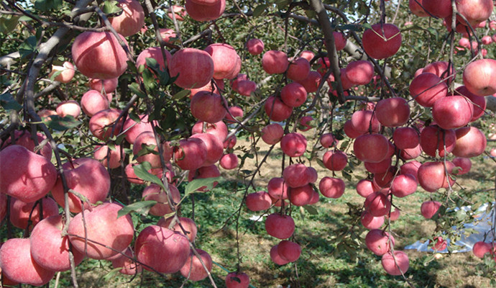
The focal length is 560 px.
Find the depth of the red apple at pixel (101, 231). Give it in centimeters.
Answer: 76.2 centimeters.
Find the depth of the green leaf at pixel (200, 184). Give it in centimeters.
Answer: 76.1 centimeters.
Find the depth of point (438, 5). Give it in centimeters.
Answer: 100.8 centimeters.
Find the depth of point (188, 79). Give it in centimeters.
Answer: 95.1 centimeters.
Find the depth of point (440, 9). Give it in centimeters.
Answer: 101.1 centimeters.
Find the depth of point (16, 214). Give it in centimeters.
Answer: 88.2 centimeters.
